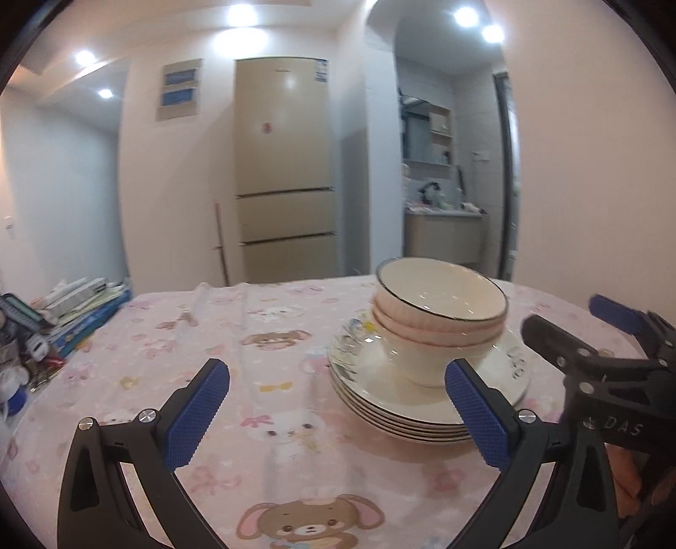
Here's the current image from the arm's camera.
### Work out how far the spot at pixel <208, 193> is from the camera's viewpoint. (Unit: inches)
approx. 59.8 inches

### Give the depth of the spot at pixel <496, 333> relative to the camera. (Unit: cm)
approx. 16.6 centimetres

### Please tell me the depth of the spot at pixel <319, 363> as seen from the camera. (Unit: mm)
approx. 299 millimetres

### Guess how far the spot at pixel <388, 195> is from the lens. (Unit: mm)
approx. 1537 millimetres

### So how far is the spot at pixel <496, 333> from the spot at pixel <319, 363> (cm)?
approx. 20.1 centimetres

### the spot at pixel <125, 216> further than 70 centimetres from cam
yes

